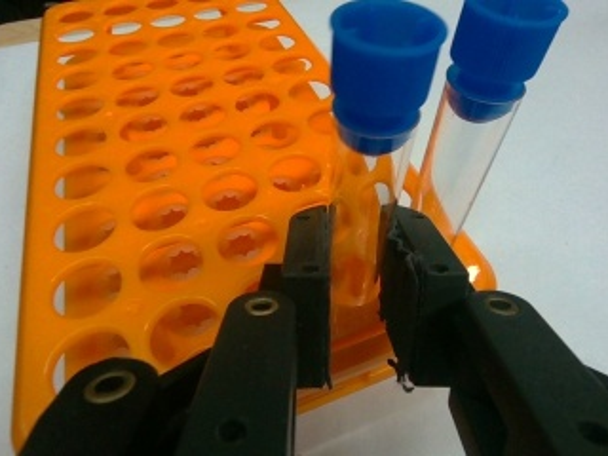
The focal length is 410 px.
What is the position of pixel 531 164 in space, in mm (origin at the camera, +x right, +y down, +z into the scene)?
(120, -34, 213)

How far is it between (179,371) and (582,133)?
0.826 feet

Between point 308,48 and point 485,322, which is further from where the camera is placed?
point 308,48

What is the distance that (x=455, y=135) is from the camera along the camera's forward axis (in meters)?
0.082

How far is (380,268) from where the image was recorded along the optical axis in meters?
0.089

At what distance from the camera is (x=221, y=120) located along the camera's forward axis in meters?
0.163

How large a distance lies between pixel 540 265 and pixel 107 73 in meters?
0.208

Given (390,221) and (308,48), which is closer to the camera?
(390,221)

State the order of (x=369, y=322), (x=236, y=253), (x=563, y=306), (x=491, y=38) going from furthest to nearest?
(x=563, y=306) → (x=236, y=253) → (x=369, y=322) → (x=491, y=38)

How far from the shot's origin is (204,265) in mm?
119

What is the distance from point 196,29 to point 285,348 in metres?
0.198

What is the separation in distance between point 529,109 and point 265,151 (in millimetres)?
183

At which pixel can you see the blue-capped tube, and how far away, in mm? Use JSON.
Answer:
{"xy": [371, 171], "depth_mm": 65}

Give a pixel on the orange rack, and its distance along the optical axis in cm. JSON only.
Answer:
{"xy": [151, 190], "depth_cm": 13.8}

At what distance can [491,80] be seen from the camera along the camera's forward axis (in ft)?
0.228

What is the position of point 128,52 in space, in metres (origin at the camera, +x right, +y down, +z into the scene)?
(-0.085, -0.085, 0.201)

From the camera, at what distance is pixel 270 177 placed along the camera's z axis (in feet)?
0.463

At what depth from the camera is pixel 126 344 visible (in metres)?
0.106

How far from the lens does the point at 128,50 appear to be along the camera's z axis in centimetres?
20.2
